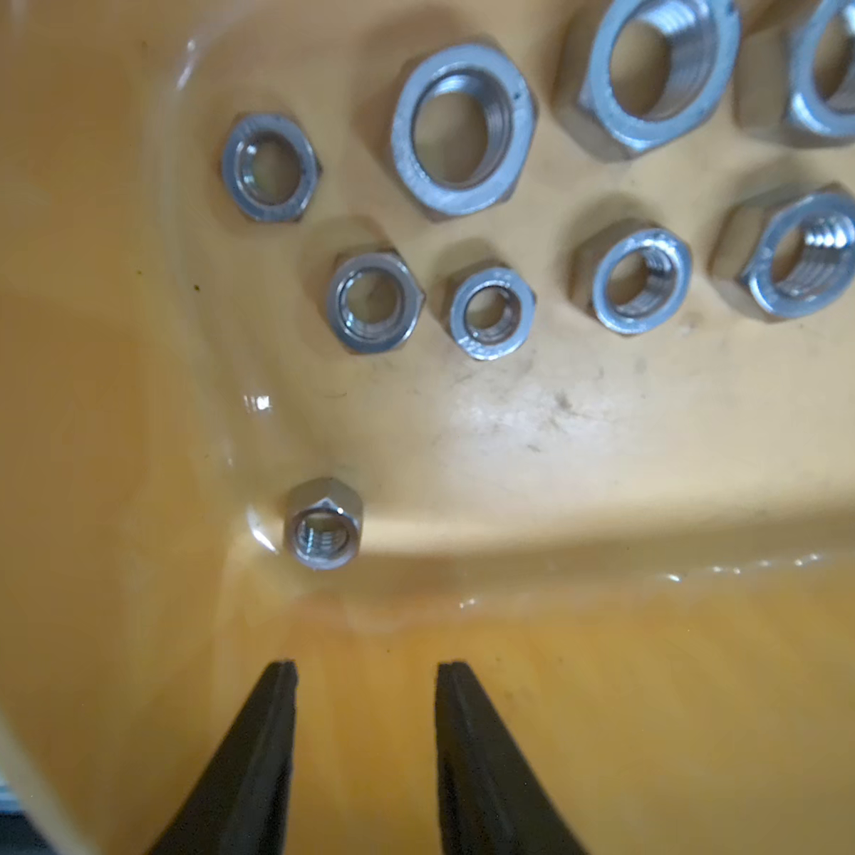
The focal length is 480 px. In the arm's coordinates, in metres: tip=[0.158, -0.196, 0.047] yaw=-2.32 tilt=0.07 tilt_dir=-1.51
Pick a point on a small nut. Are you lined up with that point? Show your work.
Small nut: at (323, 526)
Going straight down, the gripper lands at: (365, 543)
Error right in the picture ≈ -0.011 m
Error up in the picture ≈ 0.006 m
Picture right, in the arm's axes = (cos(yaw), sin(yaw)) = (cos(-2.32), sin(-2.32)) = (-0.681, -0.732)
Picture up, in the arm's axes = (-sin(yaw), cos(yaw)) = (0.732, -0.681)
Move = error right × picture right + error up × picture up = -0.011 × (-0.681, -0.732) + 0.006 × (0.732, -0.681) = (0.012, 0.004) m
Target = tip + move = (0.158, -0.196) + (0.012, 0.004) = (0.170, -0.192) m
Distance to move = √(0.012² + 0.004²) = 0.013 m
Lined up (within 0.02 m)? 0.013 < 0.02, so yes
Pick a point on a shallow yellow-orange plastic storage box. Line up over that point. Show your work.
Shallow yellow-orange plastic storage box: at (727, 536)
Going straight down, the gripper lands at: (365, 543)
Error right in the picture ≈ 0.106 m
Error up in the picture ≈ -0.002 m
Picture right, in the arm's axes = (cos(yaw), sin(yaw)) = (cos(-2.32), sin(-2.32)) = (-0.681, -0.732)
Picture up, in the arm's axes = (-sin(yaw), cos(yaw)) = (0.732, -0.681)
Move = error right × picture right + error up × picture up = 0.106 × (-0.681, -0.732) + (-0.002) × (0.732, -0.681) = (-0.074, -0.076) m
Target = tip + move = (0.158, -0.196) + (-0.074, -0.076) = (0.084, -0.272) m
Distance to move = √((-0.074)² + (-0.076)²) = 0.106 m
Lined up before moving (within 0.02 m)? 0.106 ≥ 0.02, so no
